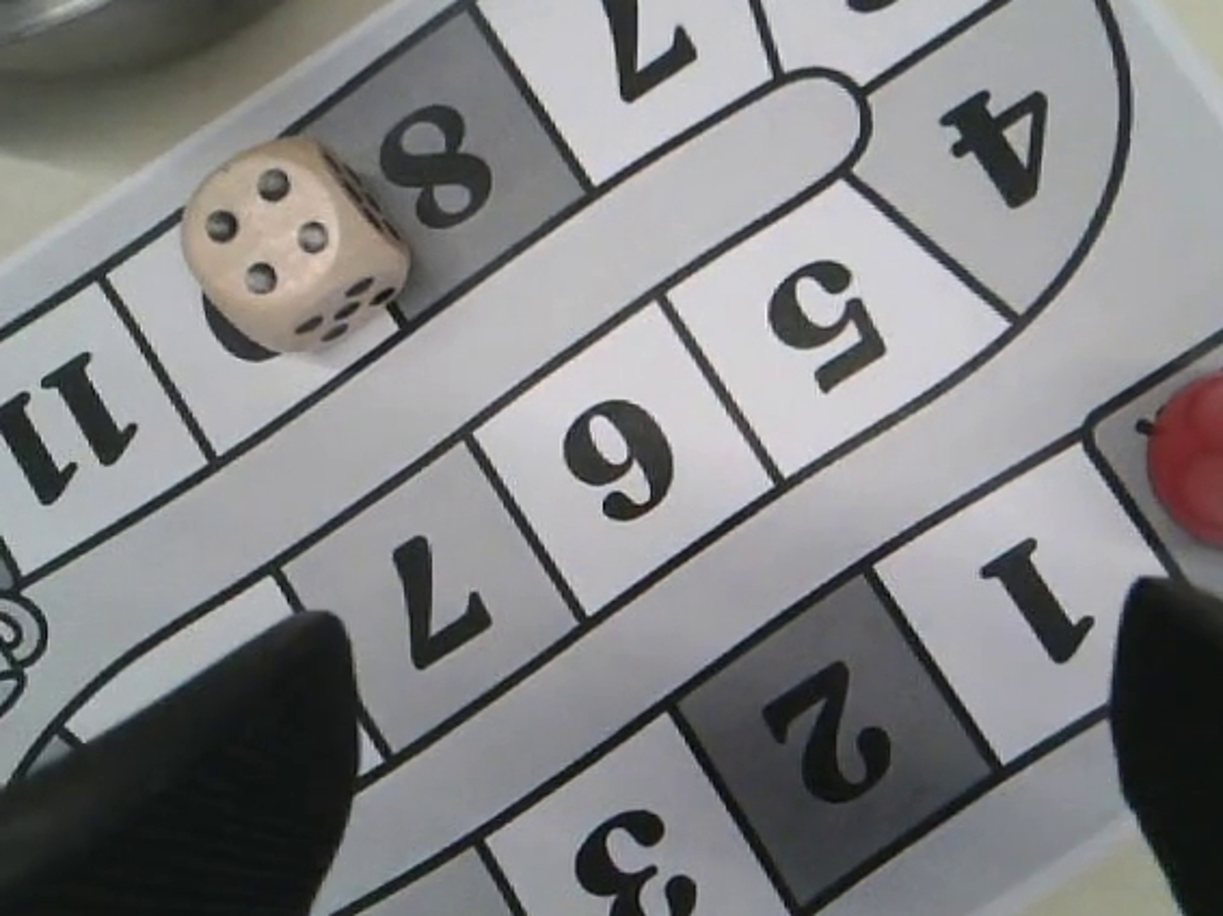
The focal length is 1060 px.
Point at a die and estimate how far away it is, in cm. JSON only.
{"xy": [290, 245], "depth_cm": 18.5}
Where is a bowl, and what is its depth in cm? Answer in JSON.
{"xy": [83, 11], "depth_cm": 17.4}
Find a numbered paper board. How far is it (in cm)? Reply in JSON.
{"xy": [722, 510], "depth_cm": 20.6}
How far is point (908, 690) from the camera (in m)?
0.202
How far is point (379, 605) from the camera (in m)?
0.210
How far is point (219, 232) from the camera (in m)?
0.187
